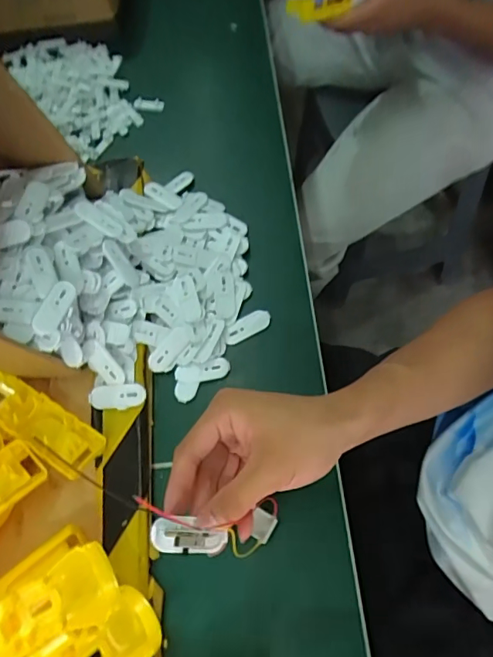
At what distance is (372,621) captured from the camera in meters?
0.471

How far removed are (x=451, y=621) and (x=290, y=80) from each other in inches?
35.59

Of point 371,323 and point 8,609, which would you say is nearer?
point 8,609

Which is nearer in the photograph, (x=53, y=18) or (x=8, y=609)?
(x=8, y=609)

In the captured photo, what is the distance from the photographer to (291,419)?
30.9 cm

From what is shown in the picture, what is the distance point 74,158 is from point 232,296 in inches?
7.80

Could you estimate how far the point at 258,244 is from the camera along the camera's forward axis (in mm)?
489

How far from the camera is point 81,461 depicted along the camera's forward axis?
0.405m

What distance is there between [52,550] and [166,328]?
20.2 cm

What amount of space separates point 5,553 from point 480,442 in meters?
0.429

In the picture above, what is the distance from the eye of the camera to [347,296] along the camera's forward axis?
1.251m

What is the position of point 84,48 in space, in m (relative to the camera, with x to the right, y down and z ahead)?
(-0.204, -0.353, 0.602)

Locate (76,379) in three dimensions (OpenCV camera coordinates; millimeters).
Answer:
(-156, 46, 436)

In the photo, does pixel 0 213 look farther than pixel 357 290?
No

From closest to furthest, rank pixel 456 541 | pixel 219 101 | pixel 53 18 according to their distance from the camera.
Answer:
pixel 456 541, pixel 53 18, pixel 219 101

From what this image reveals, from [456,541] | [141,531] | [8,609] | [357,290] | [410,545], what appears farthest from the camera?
[357,290]

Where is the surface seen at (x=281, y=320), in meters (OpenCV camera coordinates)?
(0.034, -0.008, 0.464)

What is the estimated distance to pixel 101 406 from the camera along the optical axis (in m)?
0.423

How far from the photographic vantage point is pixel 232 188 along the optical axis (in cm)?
132.8

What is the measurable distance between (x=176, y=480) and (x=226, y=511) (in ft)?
0.117

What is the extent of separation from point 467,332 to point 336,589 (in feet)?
0.765

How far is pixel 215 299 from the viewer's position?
1.519 feet

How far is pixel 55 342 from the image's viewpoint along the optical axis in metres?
0.373
